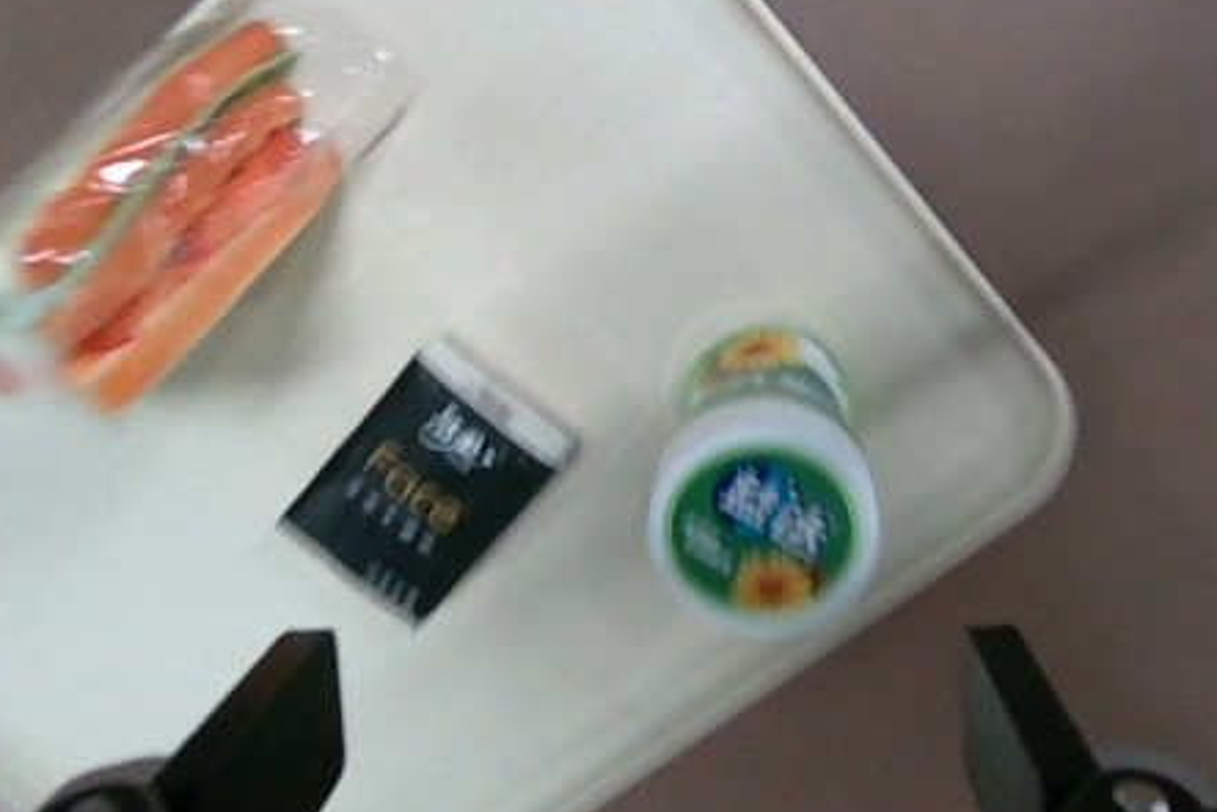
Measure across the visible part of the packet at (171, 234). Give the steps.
Real span: about 5.8 cm
Opposite edges: (79, 122), (230, 307)
Span in the image = sqrt((230 - 79)^2 + (307 - 122)^2) = 239 px
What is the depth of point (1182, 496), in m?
0.328
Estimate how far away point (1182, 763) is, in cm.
35.1
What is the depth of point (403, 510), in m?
0.311
